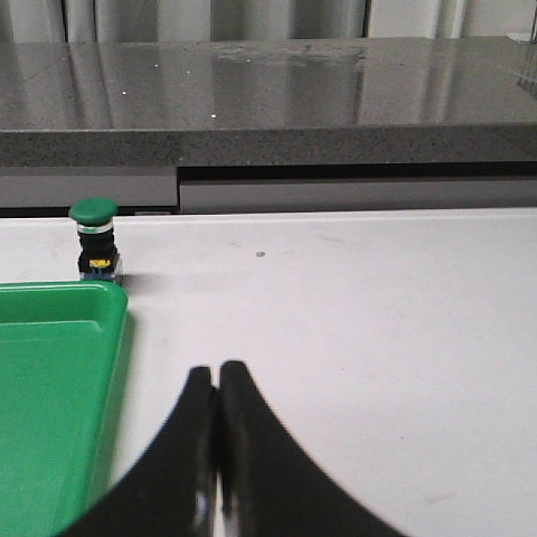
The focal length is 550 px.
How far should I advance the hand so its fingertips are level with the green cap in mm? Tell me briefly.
About 317 mm.
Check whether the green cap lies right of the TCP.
no
